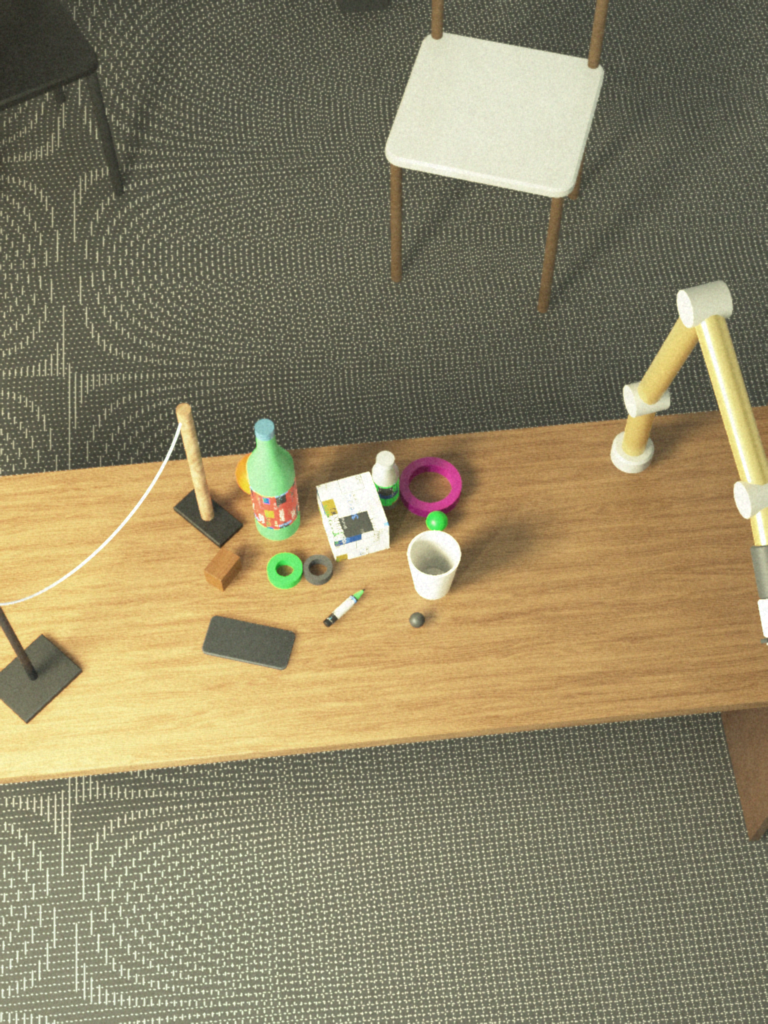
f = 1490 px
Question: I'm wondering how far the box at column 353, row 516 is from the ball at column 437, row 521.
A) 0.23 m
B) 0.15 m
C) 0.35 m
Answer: B)

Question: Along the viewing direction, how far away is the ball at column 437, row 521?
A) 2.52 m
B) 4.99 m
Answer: A)

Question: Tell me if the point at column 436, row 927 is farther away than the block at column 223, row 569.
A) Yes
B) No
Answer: A)

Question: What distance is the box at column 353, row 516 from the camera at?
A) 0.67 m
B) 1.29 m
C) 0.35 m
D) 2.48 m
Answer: D)

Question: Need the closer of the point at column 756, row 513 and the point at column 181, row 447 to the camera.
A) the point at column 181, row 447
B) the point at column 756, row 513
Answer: B)

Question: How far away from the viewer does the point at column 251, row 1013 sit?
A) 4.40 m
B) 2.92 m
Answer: B)

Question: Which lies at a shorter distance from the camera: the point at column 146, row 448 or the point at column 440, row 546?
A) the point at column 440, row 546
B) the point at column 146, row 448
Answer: A)

